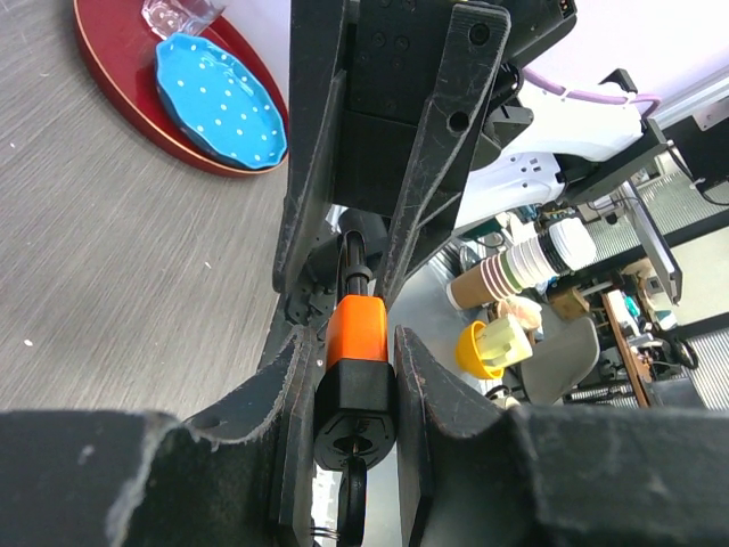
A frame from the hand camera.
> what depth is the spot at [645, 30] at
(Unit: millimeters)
649 millimeters
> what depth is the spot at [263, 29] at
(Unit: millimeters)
682 millimeters
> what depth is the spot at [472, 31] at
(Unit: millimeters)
165 millimeters
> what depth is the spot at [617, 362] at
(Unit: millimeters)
3126 millimeters
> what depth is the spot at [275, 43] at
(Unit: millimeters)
696 millimeters
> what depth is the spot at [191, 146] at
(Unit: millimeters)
520 millimeters
